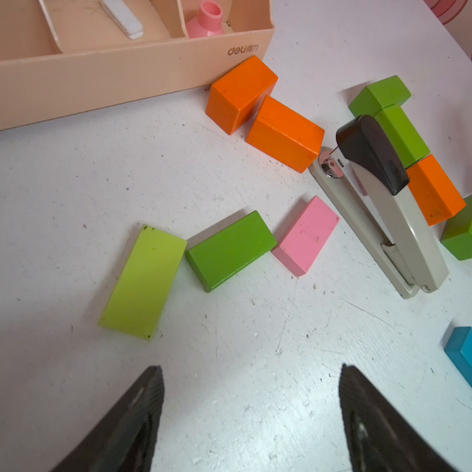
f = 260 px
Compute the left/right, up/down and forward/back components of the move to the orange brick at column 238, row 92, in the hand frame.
0.8 cm left; 8.6 cm up; 17.2 cm forward
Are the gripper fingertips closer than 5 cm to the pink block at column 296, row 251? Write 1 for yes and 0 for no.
0
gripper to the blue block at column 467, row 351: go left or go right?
right
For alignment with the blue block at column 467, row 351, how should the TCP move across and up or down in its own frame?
18.2 cm right; 9.6 cm down
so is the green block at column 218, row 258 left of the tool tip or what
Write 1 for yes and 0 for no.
1
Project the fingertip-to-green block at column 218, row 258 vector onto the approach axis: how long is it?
8.7 cm
